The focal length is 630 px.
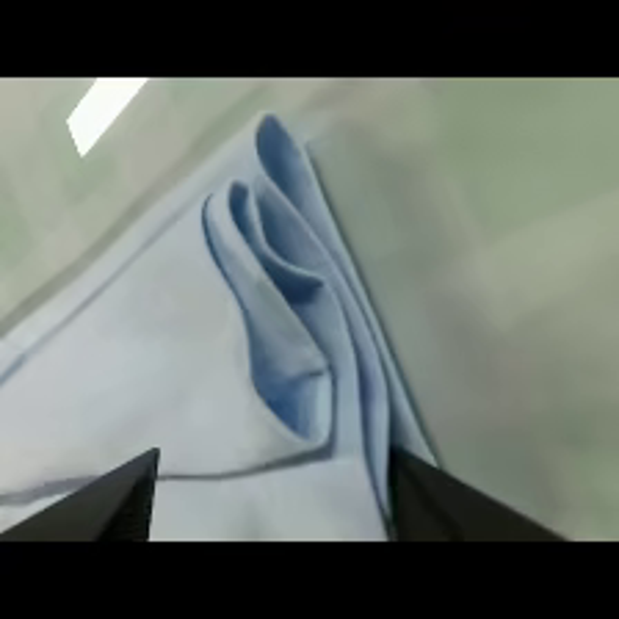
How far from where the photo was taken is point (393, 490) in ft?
0.62

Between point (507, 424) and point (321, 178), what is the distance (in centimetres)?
8.1

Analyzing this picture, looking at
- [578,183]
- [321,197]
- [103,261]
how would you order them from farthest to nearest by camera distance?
[103,261], [321,197], [578,183]

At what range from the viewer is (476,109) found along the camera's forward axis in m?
0.14

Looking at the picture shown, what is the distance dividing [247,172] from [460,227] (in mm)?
68

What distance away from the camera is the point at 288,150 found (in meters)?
0.18

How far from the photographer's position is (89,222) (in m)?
0.25

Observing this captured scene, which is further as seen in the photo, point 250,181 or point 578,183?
point 250,181

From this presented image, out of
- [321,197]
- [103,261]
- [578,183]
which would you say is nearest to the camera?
[578,183]

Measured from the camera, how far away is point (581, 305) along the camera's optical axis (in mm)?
138

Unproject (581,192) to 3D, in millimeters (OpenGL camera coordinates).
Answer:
(65, 32, -132)

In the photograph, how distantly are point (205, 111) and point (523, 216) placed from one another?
0.340 feet

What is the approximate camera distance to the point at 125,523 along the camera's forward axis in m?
0.16

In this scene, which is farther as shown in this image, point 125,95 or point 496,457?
point 125,95

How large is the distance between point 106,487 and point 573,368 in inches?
4.50

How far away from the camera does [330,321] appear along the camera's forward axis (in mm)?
182

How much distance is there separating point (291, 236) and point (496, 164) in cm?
6.0

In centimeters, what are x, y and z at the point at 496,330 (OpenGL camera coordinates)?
(5.4, 0.4, -15.2)

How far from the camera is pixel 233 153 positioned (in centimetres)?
19.1

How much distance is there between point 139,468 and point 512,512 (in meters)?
0.10

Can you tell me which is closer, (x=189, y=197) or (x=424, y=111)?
(x=424, y=111)

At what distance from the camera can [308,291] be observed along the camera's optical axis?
7.22 inches

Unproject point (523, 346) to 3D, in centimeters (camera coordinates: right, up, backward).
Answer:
(6.0, 0.0, -14.8)
